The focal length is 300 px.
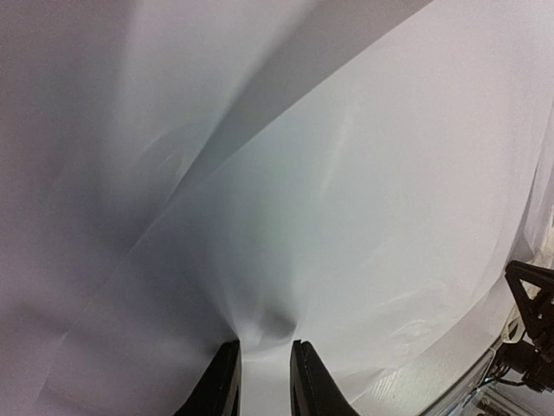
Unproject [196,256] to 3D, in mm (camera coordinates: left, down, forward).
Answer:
(22, 16, 86)

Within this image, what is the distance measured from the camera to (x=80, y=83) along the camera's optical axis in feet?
0.194

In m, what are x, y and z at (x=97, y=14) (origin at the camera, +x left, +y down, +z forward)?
(0.043, -0.047, 0.054)

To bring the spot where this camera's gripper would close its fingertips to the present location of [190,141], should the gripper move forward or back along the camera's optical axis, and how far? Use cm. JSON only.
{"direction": "back", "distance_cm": 1.7}

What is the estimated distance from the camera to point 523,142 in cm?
19.8

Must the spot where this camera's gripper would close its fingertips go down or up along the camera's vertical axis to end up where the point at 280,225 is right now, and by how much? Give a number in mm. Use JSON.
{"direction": "up", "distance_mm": 44}

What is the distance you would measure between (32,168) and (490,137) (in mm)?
238

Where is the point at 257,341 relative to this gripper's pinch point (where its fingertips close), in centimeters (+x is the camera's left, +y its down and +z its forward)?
(0.5, 0.2, 1.2)

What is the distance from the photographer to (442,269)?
0.550ft

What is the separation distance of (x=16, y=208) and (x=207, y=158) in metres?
0.056

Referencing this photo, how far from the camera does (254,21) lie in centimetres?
7.4

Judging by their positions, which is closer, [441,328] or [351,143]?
[351,143]

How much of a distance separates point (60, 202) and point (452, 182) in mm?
178

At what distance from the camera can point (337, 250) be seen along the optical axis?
11.2 cm

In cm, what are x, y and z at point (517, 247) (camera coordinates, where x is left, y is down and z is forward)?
(-28.7, 5.2, 25.5)

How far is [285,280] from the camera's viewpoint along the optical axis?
10.4 cm

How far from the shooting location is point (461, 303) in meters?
0.209

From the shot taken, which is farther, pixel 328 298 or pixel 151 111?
pixel 328 298

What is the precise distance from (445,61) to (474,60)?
0.039 meters

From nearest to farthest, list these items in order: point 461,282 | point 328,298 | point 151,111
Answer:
point 151,111 → point 328,298 → point 461,282

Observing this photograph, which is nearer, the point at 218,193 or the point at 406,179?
the point at 218,193

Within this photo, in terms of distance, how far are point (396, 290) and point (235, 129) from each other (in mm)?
120

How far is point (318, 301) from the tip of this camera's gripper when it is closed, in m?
0.032

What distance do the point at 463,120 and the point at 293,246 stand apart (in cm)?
12.4

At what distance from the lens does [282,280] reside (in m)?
0.103

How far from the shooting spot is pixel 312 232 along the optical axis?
104 millimetres

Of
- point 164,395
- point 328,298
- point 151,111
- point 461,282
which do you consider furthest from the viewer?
point 461,282
